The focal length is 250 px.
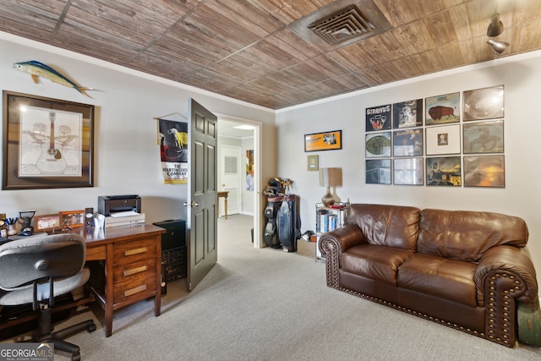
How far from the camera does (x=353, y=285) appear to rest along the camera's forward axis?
8.77 ft

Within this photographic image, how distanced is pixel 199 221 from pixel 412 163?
2.75 meters

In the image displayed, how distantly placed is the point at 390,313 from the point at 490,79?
8.71ft

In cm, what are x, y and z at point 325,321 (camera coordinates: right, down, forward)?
(48, 124, 222)

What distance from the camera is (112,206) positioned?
2.47 metres

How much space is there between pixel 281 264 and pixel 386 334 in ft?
5.83

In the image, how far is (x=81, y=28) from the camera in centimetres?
207

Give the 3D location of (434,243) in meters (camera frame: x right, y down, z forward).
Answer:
(1.74, 0.66, 2.67)

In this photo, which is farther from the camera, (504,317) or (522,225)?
(522,225)

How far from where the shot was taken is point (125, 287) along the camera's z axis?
2.11 meters

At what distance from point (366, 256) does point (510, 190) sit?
1.64 m

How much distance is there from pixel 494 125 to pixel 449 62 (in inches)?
32.3

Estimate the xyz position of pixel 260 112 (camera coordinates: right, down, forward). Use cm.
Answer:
(-17, -122, 450)

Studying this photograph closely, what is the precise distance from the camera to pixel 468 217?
8.54 feet

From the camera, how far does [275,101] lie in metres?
4.23

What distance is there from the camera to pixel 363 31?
83.3 inches

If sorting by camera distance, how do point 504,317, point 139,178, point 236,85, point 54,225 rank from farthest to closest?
point 236,85 → point 139,178 → point 54,225 → point 504,317

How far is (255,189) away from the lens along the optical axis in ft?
14.6

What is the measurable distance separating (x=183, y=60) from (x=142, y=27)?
620 mm

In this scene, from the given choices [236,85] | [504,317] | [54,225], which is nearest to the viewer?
[504,317]

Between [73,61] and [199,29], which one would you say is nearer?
[199,29]

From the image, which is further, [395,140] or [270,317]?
[395,140]

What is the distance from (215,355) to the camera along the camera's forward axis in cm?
181
